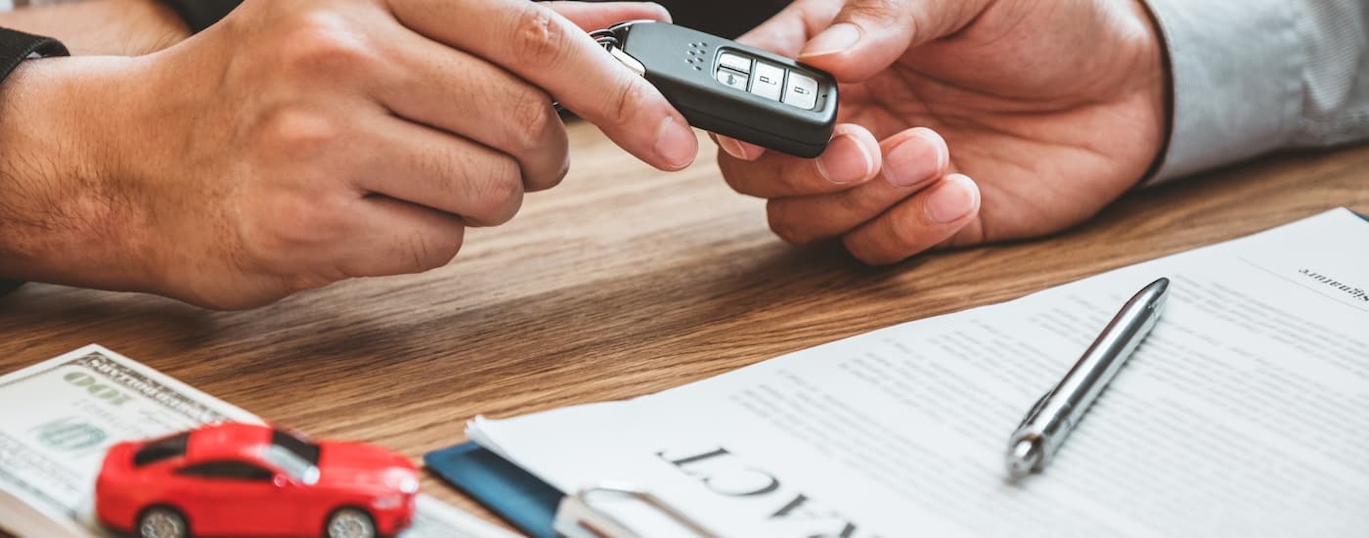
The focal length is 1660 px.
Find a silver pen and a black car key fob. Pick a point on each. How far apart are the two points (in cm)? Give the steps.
Silver pen: at (1083, 382), depth ~ 47.6 cm
Black car key fob: at (730, 87), depth ~ 52.7 cm
Offset across the image ~ 13.5 cm
Depth offset = 52.7 - 47.6 = 5.1 cm
Total distance = sqrt(offset across the image**2 + depth offset**2) = sqrt(13.5**2 + 5.1**2) = 14.4 cm
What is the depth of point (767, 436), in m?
0.458
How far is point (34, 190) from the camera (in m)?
0.540
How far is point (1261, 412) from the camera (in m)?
0.476
